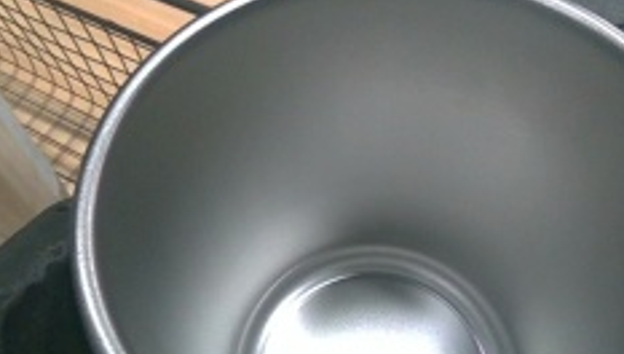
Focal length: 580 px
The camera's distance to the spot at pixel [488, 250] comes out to 105 mm.
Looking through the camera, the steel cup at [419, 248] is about 117 mm away.
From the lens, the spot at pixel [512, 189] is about 97 mm away.
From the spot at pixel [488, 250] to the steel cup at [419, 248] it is 16 mm.
